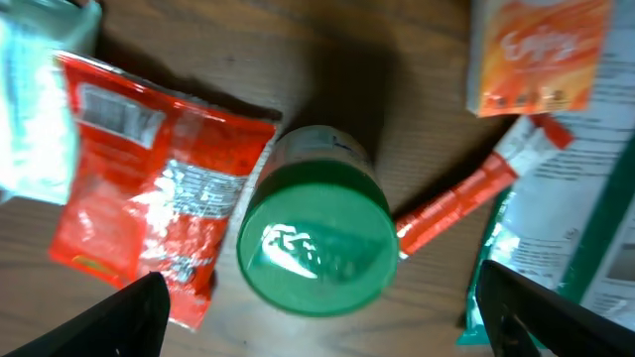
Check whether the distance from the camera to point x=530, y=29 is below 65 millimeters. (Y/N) N
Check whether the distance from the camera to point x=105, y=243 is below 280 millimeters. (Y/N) Y
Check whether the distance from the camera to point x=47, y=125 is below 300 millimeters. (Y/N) Y
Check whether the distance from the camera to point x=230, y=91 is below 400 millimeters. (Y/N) Y
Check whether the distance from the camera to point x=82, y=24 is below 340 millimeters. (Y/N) Y
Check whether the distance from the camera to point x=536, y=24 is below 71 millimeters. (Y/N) N
